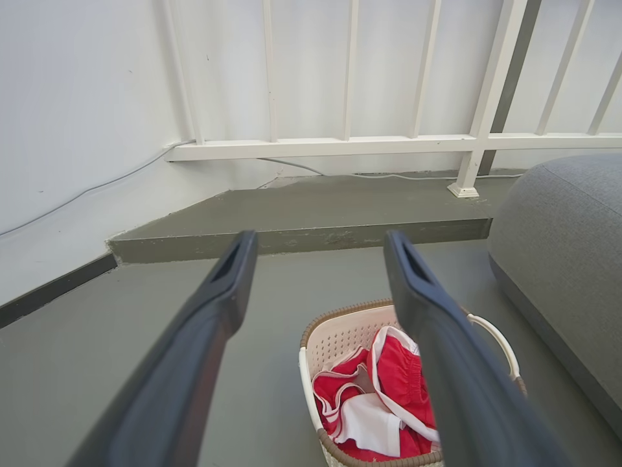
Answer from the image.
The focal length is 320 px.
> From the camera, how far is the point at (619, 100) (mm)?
About 928 mm
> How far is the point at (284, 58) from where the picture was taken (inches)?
About 36.6 in
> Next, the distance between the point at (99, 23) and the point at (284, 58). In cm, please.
About 49.2 cm
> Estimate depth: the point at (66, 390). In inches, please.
About 21.6 in
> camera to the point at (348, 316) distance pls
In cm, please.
About 52.7 cm
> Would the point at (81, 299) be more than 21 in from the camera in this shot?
Yep
